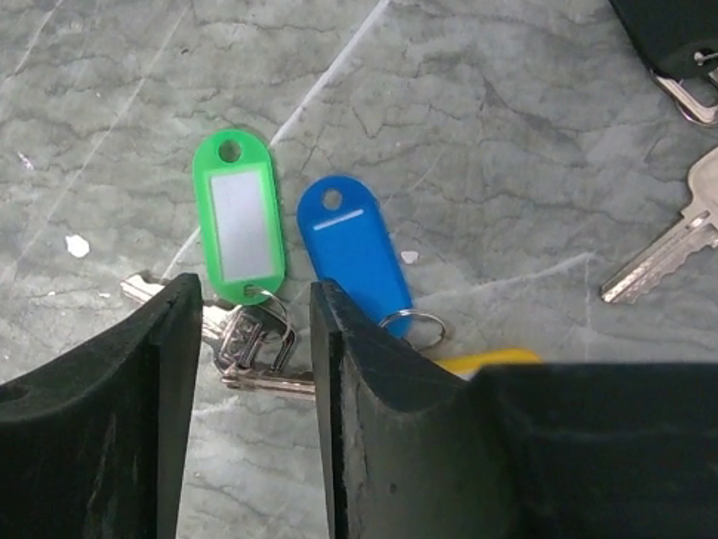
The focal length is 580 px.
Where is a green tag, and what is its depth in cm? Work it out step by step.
Pixel: (234, 190)
Edges: (226, 131), (252, 302)
Span in the image = sqrt((252 - 226)^2 + (302 - 131)^2) = 173 px
True span: about 4.8 cm
Distance = focal length * true span / span in the image = 580 * 4.8 / 173 = 16.1 cm
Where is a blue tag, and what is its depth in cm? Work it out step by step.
Pixel: (350, 249)
Edges: (313, 263), (388, 236)
Span in the image = sqrt((388 - 313)^2 + (263 - 236)^2) = 80 px
True span: about 2.2 cm
Distance = focal length * true span / span in the image = 580 * 2.2 / 80 = 15.9 cm
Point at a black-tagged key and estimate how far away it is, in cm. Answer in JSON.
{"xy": [672, 5], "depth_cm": 13.8}
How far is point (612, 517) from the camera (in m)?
0.029
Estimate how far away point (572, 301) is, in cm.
15.3
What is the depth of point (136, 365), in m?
0.091
